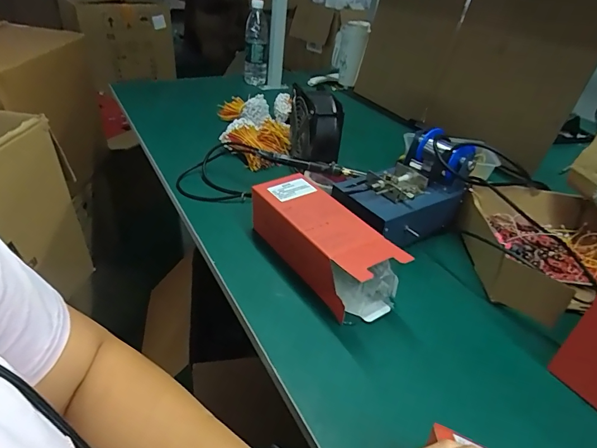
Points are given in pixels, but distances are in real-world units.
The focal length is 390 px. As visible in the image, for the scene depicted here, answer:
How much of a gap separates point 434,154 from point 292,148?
28.8 cm

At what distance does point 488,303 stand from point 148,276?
4.246 feet

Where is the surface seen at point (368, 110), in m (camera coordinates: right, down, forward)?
(0.195, -0.314, 1.090)

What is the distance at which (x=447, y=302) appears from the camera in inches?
19.92

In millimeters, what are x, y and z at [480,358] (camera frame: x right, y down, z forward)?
(203, 150, 441)

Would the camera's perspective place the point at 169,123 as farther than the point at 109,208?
No

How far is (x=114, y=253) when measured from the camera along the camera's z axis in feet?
4.874

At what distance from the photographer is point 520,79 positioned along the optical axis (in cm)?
110.8

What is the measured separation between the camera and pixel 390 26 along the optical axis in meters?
1.160

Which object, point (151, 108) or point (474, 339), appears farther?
point (151, 108)

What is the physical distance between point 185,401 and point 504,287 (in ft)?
1.339

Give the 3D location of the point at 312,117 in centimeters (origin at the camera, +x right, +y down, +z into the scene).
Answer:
(2.4, -18.1, 66.8)

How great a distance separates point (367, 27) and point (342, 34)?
7.4 cm

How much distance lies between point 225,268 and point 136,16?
5.819 feet

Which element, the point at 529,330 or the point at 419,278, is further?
the point at 419,278

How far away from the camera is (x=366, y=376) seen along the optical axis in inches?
16.43

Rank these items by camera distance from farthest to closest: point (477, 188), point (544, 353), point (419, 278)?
point (477, 188)
point (419, 278)
point (544, 353)

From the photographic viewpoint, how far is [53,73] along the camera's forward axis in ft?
3.881

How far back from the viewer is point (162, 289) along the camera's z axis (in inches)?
49.50

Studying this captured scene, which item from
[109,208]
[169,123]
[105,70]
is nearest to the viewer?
[169,123]

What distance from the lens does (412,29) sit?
1104 mm

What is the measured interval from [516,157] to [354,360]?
4.514 ft

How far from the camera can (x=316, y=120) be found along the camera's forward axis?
66.5 cm
